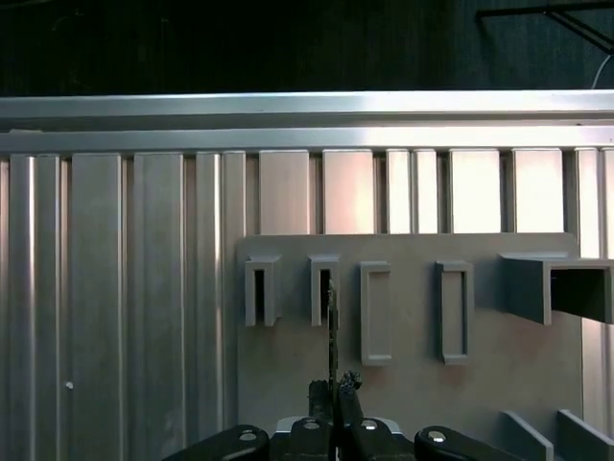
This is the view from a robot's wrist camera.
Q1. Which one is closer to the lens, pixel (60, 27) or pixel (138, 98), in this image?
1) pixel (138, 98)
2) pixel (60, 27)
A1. 1)

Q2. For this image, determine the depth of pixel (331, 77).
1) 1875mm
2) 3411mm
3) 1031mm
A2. 3)

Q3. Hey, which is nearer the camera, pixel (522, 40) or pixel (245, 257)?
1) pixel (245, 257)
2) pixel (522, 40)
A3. 1)

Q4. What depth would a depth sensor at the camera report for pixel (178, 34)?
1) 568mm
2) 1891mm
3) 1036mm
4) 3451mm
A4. 3)

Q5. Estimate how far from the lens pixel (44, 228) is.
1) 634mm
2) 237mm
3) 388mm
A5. 2)

